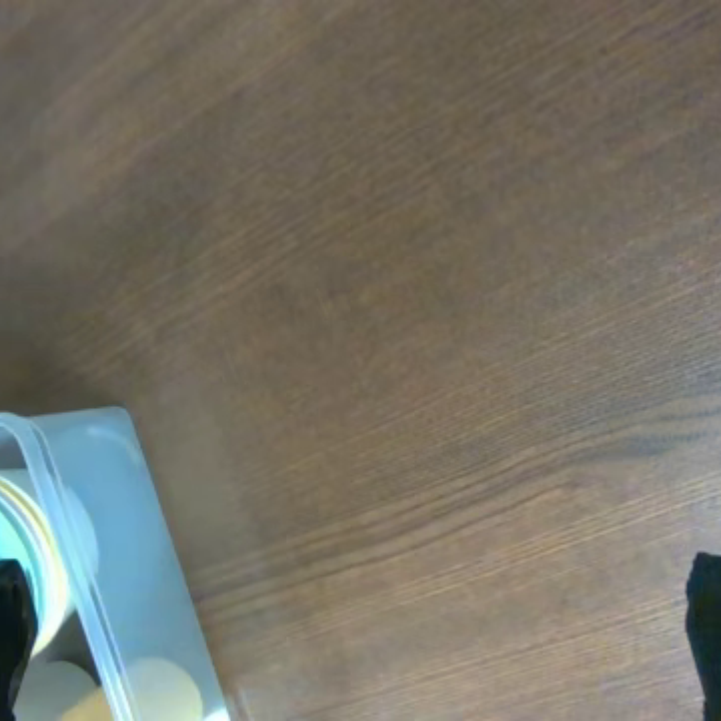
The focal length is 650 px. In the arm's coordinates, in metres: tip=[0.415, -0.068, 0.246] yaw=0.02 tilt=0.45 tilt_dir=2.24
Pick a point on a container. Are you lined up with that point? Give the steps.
Container: pixel (131, 629)
Spot straight below the gripper: (485, 392)
Offset right in the image ≈ -0.171 m
Offset up in the image ≈ -0.122 m
Image right, in the arm's axes = (cos(yaw), sin(yaw)) = (cos(0.02), sin(0.02)) = (1.000, 0.020)
Image up, in the arm's axes = (-sin(yaw), cos(yaw)) = (-0.020, 1.000)
Move = offset right * image right + offset up * image up = -0.171 * (1.000, 0.020) + (-0.122) * (-0.020, 1.000) = (-0.169, -0.125) m
Target = tip + move = (0.415, -0.068) + (-0.169, -0.125) = (0.246, -0.193) m
Length of the move = sqrt((-0.169)^2 + (-0.125)^2) = 0.210 m
Lined up (within 0.02 m)? 0.210 >= 0.02, so no
